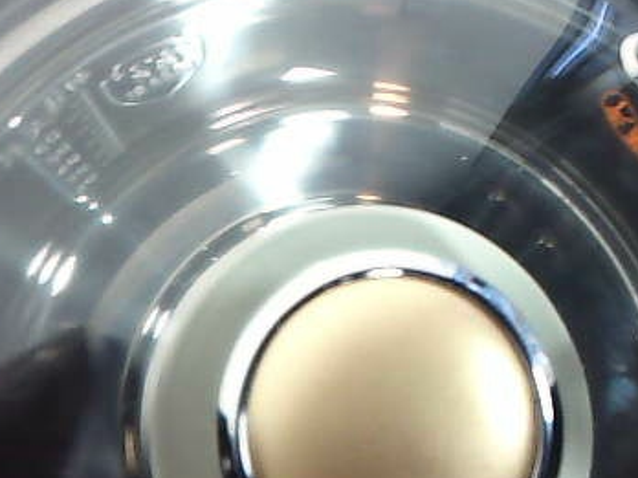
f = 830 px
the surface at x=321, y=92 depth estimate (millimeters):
195
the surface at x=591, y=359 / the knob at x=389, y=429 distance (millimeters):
87
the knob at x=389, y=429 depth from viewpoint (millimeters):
112
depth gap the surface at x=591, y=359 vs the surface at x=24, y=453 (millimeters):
68
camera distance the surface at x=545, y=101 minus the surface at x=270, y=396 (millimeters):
76
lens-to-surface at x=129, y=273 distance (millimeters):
191
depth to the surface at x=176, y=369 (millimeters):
127
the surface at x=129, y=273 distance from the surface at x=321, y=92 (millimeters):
61
